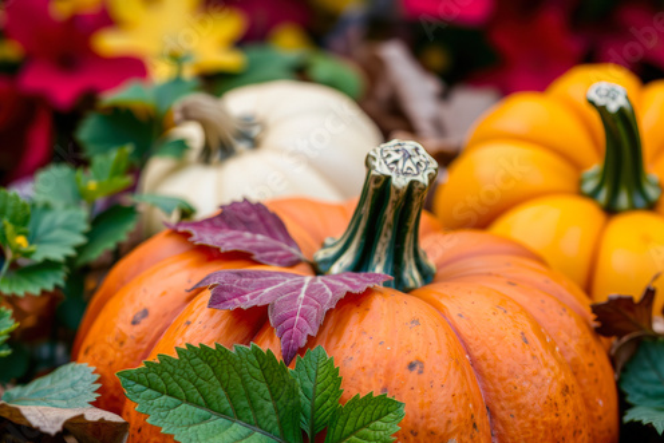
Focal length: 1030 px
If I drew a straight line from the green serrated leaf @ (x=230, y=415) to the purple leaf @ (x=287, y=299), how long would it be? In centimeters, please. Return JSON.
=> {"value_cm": 4.4}
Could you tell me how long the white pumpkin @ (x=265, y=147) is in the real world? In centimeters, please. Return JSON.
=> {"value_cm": 12.6}
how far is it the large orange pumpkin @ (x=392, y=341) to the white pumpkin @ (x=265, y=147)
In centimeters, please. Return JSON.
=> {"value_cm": 22.9}
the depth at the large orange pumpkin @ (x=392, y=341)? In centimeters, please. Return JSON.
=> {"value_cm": 34.5}
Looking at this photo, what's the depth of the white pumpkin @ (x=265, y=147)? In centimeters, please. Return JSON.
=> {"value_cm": 54.6}
